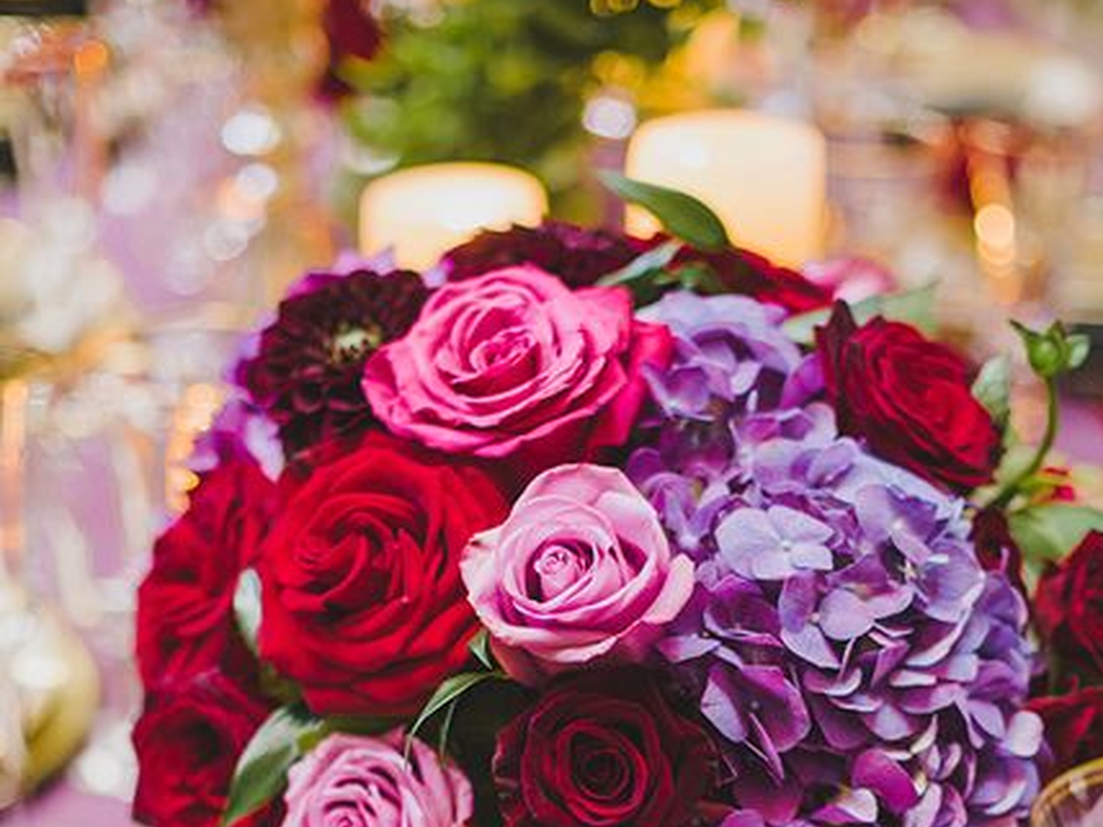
Distance from camera: which is greater, the white pillar candle near (x=740, y=176) or the floral centerpiece?
A: the floral centerpiece
B: the white pillar candle
B
Distance from camera: which is greater, the point at (x=934, y=485) or the point at (x=483, y=29)?
A: the point at (x=934, y=485)
B: the point at (x=483, y=29)
B
Estimate the camera's range to the point at (x=364, y=802).
A: 882 mm
B: 1334 mm
A
Depth reading at the point at (x=874, y=825)?
A: 869 mm
B: 1490 mm
C: 507 mm
A
What's the 3D distance the floral centerpiece near (x=622, y=647) to the point at (x=483, y=29)?
A: 731 mm
B: 401 mm
A
